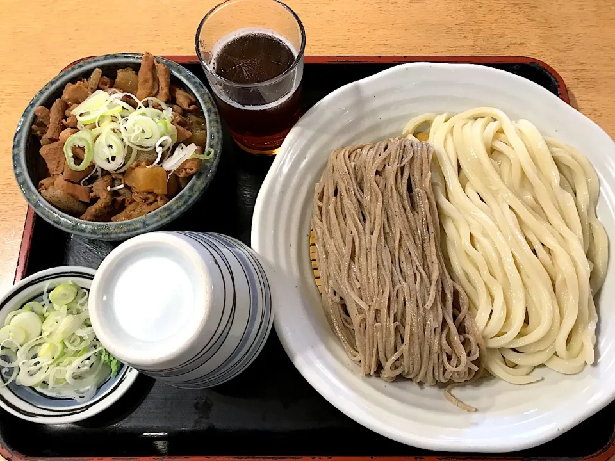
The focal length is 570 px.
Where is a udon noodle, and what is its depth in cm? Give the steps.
Pixel: (519, 238)
Edge pixels: (478, 107), (560, 371)
Span in pixels = √((560 − 478)² + (371 − 107)²) = 276 px
Real span ≈ 17.2 cm
Depth = focal length × real span / span in pixels = 570 × 17.2 / 276 = 35.5 cm
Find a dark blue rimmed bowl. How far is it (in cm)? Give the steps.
Pixel: (36, 164)
Edge pixels: (15, 172), (220, 130)
Span in pixels = √((220 − 15)² + (172 − 130)²) = 209 px
Real span ≈ 13.0 cm
Depth = focal length × real span / span in pixels = 570 × 13.0 / 209 = 35.5 cm
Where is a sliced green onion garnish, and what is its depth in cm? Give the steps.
Pixel: (79, 142)
Edge pixels: (74, 170), (84, 129)
Span in pixels = √((84 − 74)² + (170 − 129)²) = 42 px
Real span ≈ 2.6 cm
Depth = focal length × real span / span in pixels = 570 × 2.6 / 42 = 35.3 cm
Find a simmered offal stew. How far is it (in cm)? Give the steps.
Pixel: (120, 143)
Edge pixels: (38, 186), (197, 105)
Span in pixels = √((197 − 38)² + (186 − 105)²) = 178 px
Real span ≈ 11.1 cm
Depth = focal length × real span / span in pixels = 570 × 11.1 / 178 = 35.5 cm
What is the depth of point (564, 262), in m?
0.343
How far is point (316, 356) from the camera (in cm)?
33.7
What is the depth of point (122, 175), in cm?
35.9
